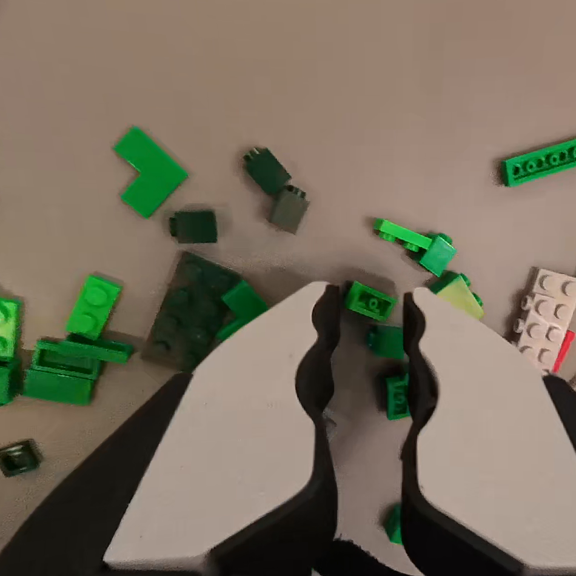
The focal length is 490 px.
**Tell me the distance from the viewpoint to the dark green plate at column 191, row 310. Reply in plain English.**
The dark green plate at column 191, row 310 sits about 14.1 cm away.

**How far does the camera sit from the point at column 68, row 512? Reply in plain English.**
The point at column 68, row 512 sits about 7.2 cm away.

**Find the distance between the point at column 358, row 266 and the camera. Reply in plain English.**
About 14.6 cm from the camera.

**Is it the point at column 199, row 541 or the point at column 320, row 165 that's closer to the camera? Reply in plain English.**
It looks like the point at column 199, row 541 is nearer.

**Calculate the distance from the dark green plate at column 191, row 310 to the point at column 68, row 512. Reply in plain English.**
Best guess: 7.3 cm.

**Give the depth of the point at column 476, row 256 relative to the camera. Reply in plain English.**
About 14.9 cm.

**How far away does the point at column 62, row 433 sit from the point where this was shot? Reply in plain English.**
The camera is 14.8 cm from the point at column 62, row 433.

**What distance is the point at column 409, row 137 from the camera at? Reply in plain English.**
About 14.0 cm.

